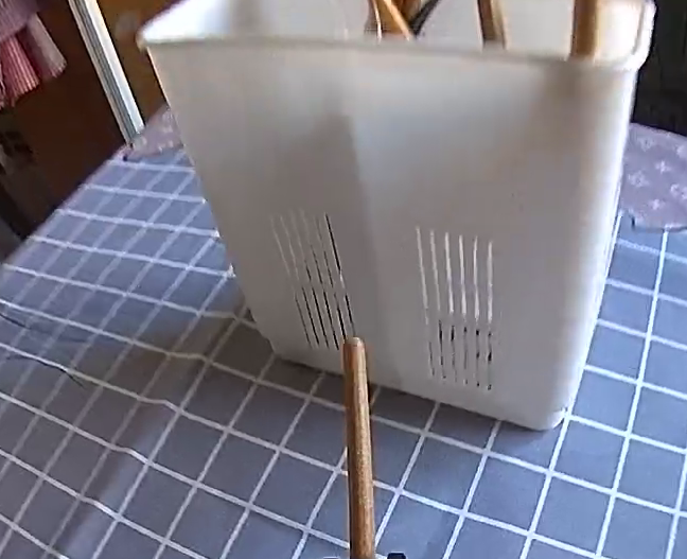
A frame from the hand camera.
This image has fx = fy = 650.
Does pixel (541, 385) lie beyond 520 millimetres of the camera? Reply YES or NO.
NO
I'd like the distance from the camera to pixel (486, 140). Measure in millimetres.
Close to 159 millimetres.
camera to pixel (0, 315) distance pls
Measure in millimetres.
It's about 356 millimetres away.
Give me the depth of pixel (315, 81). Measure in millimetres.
I'd estimate 168 millimetres.
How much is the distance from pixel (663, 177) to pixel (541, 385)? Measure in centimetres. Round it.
Looks like 20 centimetres.
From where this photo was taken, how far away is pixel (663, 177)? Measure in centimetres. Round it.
It's about 35 centimetres away.
